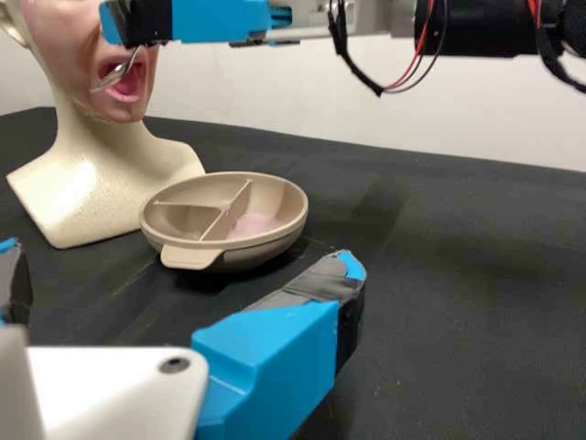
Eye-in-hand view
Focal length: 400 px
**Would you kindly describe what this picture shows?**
A blue and black robot gripper holds a metal spoon at the open mouth of a mannequin head, with a beige divided bowl beside it on a black surface and part of another blue gripper in the foreground.

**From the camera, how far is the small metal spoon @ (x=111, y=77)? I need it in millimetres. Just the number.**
367

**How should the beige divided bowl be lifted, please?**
Keep it level, gripping the rim or tab.

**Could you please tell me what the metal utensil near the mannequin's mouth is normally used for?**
It is normally used for scooping up food and bringing it to the mouth.

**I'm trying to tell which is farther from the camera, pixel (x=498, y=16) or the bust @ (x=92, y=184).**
bust @ (x=92, y=184)

